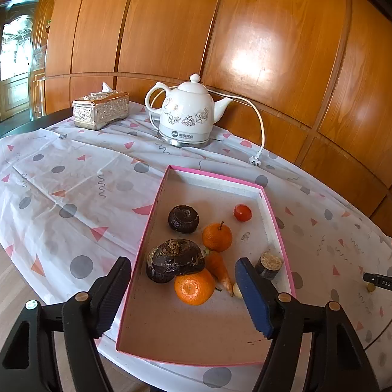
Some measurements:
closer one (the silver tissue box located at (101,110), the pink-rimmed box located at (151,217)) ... The pink-rimmed box
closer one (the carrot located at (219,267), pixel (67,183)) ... The carrot located at (219,267)
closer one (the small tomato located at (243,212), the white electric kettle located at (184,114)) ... The small tomato
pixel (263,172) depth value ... 41 cm
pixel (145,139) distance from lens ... 46 cm
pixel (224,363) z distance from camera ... 13 cm
